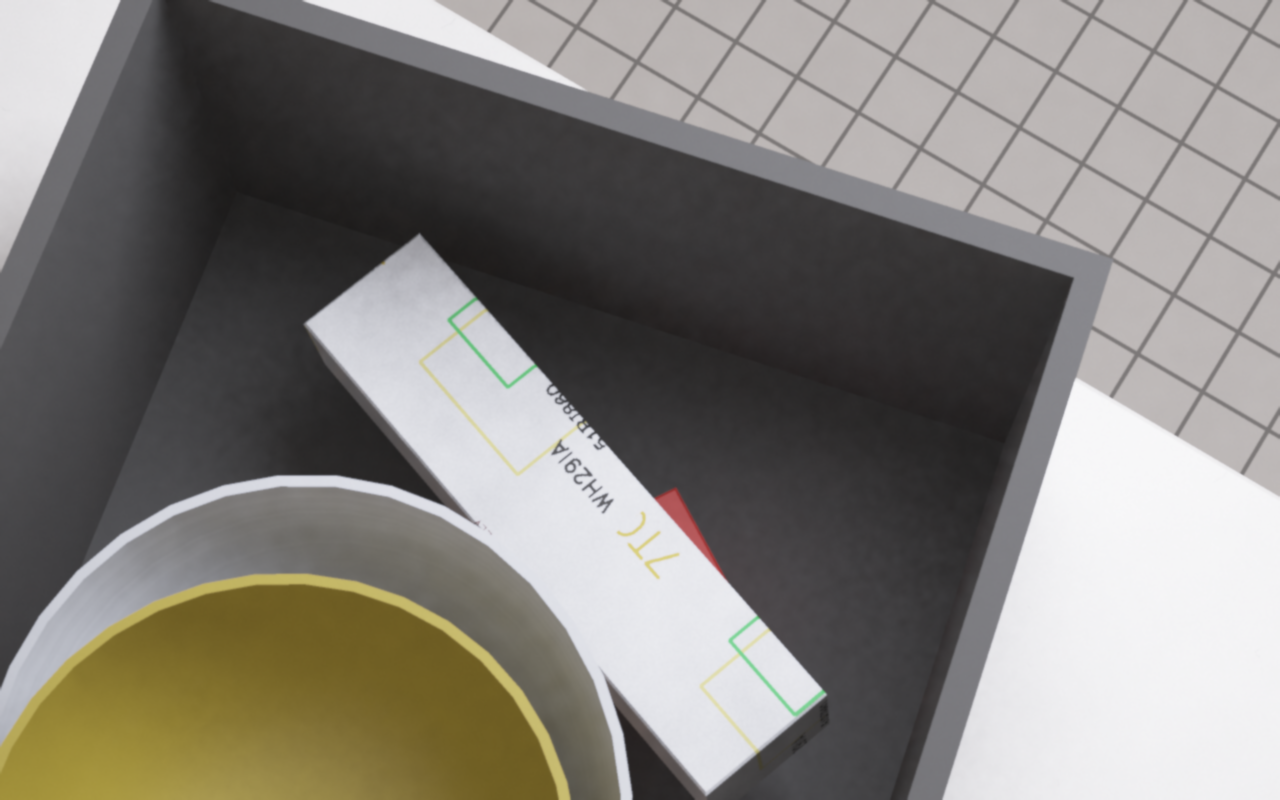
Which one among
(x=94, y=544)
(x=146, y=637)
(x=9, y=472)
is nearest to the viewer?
(x=146, y=637)

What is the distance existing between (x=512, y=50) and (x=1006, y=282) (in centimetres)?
25.8

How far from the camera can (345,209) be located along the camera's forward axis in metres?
0.979

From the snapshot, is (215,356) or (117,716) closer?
(117,716)

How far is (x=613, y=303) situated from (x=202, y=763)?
231 mm

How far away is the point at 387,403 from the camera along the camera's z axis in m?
0.896

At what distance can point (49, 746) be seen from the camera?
0.797m

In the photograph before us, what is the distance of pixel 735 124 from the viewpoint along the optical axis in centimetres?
189.3

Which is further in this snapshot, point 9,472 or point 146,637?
point 9,472

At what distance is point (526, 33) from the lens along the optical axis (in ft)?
6.277

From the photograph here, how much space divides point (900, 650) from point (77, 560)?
27.7 cm

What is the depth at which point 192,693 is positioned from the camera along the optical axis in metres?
0.826

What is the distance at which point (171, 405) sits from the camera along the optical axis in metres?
0.979

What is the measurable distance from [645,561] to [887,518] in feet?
0.412

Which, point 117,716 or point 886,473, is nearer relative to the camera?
point 117,716

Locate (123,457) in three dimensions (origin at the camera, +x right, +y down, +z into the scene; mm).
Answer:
(-176, 20, 969)

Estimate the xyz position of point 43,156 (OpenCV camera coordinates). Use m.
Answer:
(-0.211, -0.086, 1.009)

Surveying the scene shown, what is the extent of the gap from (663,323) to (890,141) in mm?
936

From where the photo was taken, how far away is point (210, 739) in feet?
2.737

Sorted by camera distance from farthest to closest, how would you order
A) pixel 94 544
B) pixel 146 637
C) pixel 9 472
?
pixel 94 544 → pixel 9 472 → pixel 146 637

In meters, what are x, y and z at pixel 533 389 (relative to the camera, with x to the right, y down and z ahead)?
(-0.033, -0.003, 0.894)

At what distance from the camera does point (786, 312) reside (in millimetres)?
925

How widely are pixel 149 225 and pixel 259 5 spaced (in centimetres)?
10.4
